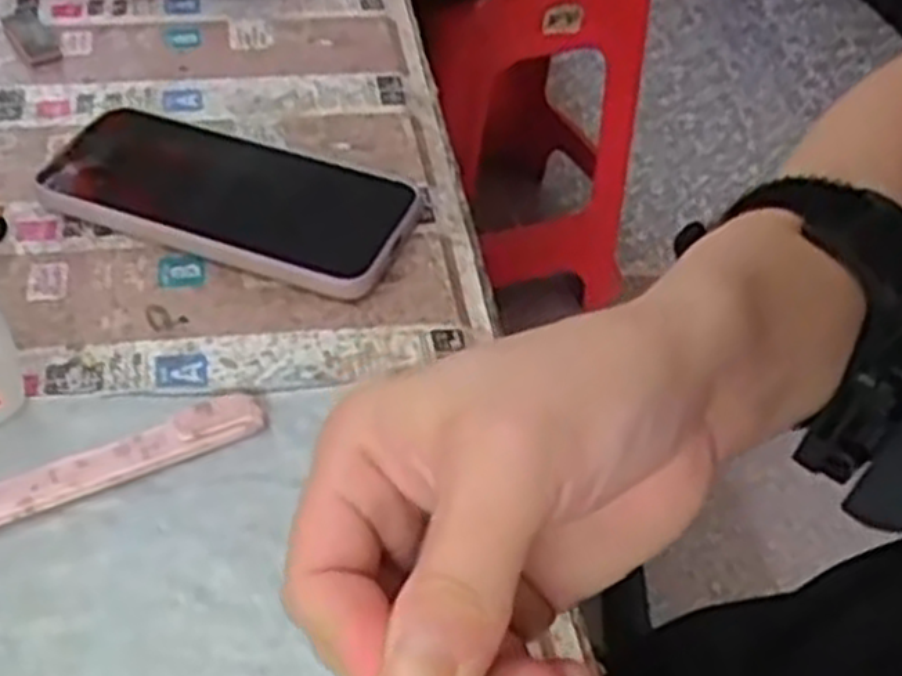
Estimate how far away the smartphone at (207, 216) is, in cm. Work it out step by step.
Opposite edges: (60, 151), (398, 249)
True size parallel to the image plane ≈ 15.7 cm
Size in pixels = √((398 − 60)² + (249 − 151)²) = 352 px
Focal length ≈ 1050 px
Distance = focal length × true size ÷ size in pixels = 1050 × 15.7 ÷ 352 = 46.8 cm
